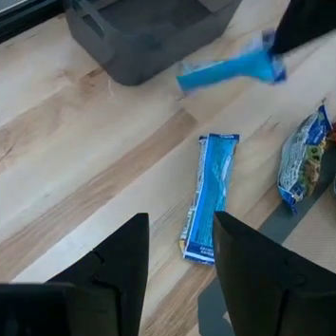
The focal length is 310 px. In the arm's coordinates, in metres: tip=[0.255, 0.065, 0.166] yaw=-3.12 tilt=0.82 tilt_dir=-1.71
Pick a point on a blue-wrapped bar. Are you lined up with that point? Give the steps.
Blue-wrapped bar: pixel (234, 67)
Spot straight below the gripper: (131, 284)
Offset right in the image ≈ 0.068 m
Offset up in the image ≈ 0.160 m
Image right, in the arm's axes = (cos(yaw), sin(yaw)) = (cos(-3.12), sin(-3.12)) = (-1.000, -0.022)
Image up, in the arm's axes = (-sin(yaw), cos(yaw)) = (0.022, -1.000)
Move = offset right × image right + offset up × image up = 0.068 × (-1.000, -0.022) + 0.160 × (0.022, -1.000) = (-0.064, -0.161) m
Target = tip + move = (0.255, 0.065) + (-0.064, -0.161) = (0.191, -0.096) m
Length of the move = √((-0.064)² + (-0.161)²) = 0.173 m
Lined up (within 0.02 m)? 0.173 ≥ 0.02, so no
